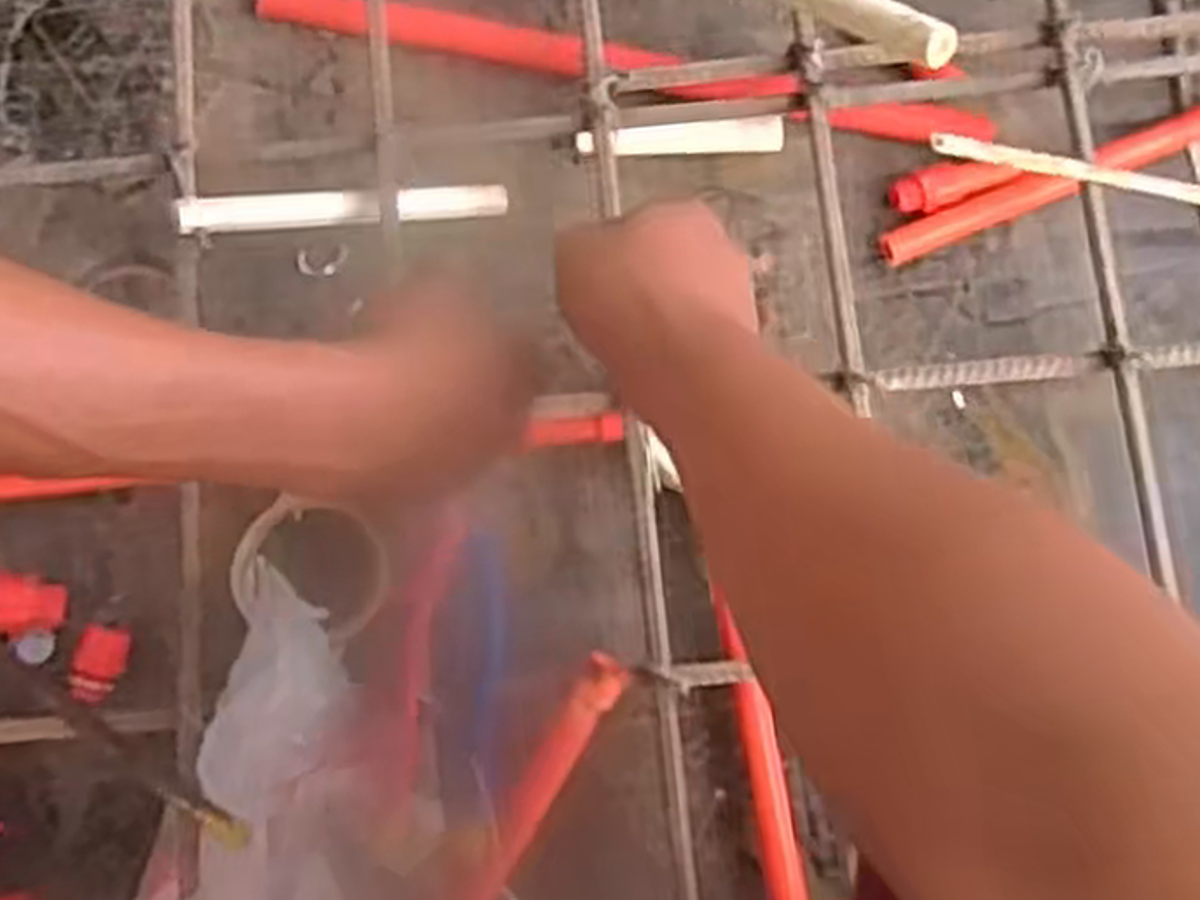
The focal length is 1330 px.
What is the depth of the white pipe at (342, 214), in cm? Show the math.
Endpoints: (175, 218), (510, 202)
Actual size ≈ 20.8 cm
Size in the image = √((510 - 175)² + (218 - 202)²) = 335 px
Distance = focal length · actual size / size in the image = 1330 · 20.8 / 335 = 82.6 cm
